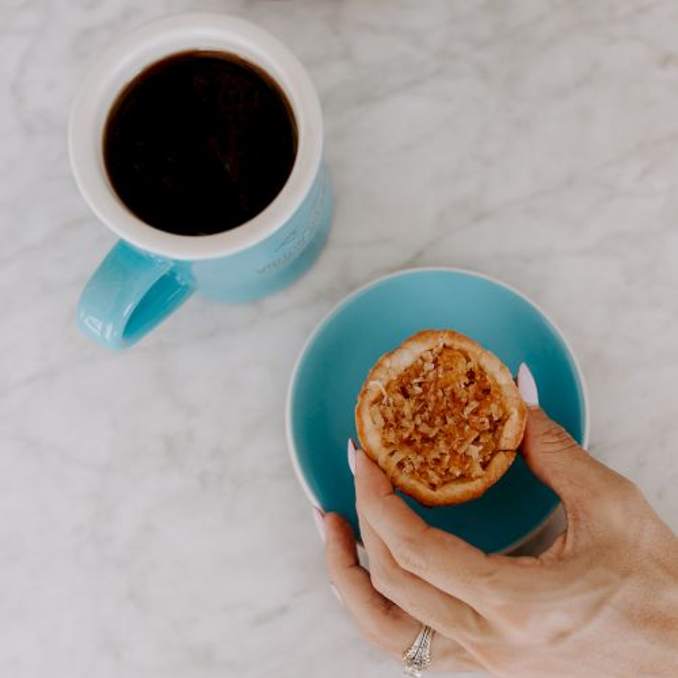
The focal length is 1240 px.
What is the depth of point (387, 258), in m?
0.577
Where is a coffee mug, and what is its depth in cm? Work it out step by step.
Position in the image: (194, 258)
Opposite edges: (134, 342), (232, 16)
Size in pixels = sqrt((232 - 134)**2 + (342 - 16)**2) = 340 px
Actual size ~ 12.8 cm
Depth = focal length * actual size / size in pixels = 1240 * 12.8 / 340 = 46.7 cm
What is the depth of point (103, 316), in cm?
47.8
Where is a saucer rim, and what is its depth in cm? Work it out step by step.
Position in the image: (404, 274)
Opposite edges: (293, 366), (586, 383)
Size in pixels = sqrt((586 - 293)**2 + (383 - 366)**2) = 293 px
Actual size ~ 12.8 cm
Depth = focal length * actual size / size in pixels = 1240 * 12.8 / 293 = 54.2 cm
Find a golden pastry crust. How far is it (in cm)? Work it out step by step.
Position in the image: (441, 418)
Opposite edges: (410, 338), (473, 498)
Size in pixels = sqrt((473 - 410)**2 + (498 - 338)**2) = 172 px
Actual size ~ 6.8 cm
Depth = focal length * actual size / size in pixels = 1240 * 6.8 / 172 = 49.0 cm
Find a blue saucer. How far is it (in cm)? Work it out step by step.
Position in the image: (383, 334)
Opposite edges: (296, 369), (586, 415)
Size in pixels = sqrt((586 - 296)**2 + (415 - 369)**2) = 294 px
Actual size ~ 12.9 cm
Depth = focal length * actual size / size in pixels = 1240 * 12.9 / 294 = 54.4 cm
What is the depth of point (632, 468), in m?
0.569
